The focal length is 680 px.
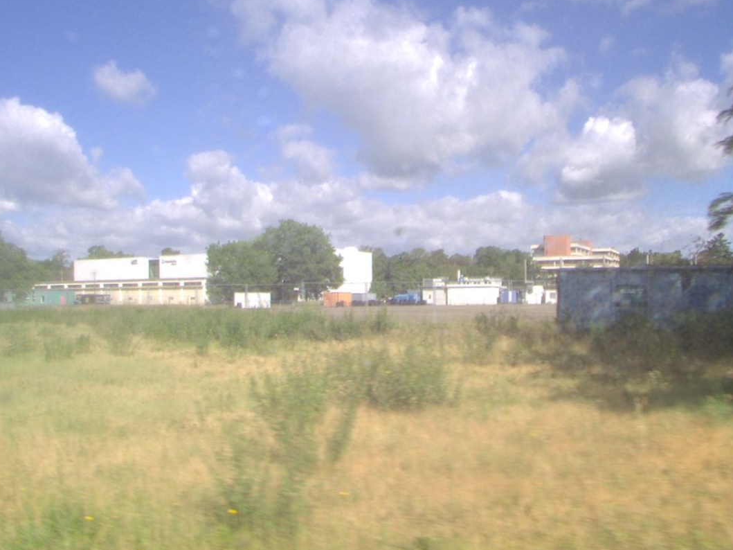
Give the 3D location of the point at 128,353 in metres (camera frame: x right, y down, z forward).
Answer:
(-5.89, 1.88, 16.53)

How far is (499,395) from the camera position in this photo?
30.2 ft

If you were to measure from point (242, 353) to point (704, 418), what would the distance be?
446 inches

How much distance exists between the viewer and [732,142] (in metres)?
11.5

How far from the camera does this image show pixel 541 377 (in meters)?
10.7

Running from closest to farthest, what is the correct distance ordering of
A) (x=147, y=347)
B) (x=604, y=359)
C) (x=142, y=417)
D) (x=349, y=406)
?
(x=349, y=406) < (x=142, y=417) < (x=604, y=359) < (x=147, y=347)

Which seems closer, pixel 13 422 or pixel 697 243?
pixel 13 422

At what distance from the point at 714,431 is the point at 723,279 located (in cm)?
970

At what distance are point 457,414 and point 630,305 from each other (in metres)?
9.69

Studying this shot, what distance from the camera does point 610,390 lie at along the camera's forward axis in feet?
30.5

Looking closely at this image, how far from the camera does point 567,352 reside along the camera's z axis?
14065 millimetres

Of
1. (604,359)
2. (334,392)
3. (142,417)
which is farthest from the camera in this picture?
(604,359)

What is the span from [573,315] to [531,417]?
9494 mm

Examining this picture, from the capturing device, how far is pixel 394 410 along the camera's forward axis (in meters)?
8.26

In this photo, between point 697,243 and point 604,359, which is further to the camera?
point 697,243

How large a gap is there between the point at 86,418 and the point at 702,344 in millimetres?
11660

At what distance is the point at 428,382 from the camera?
8120mm

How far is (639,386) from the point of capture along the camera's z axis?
9.32 meters

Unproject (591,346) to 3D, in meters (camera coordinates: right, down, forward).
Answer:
(4.73, 1.45, 14.46)

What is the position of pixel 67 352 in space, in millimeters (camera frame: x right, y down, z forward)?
(-7160, 1794, 15966)

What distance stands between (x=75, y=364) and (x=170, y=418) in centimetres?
611

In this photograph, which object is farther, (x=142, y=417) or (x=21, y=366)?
(x=21, y=366)

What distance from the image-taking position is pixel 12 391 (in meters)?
10.0
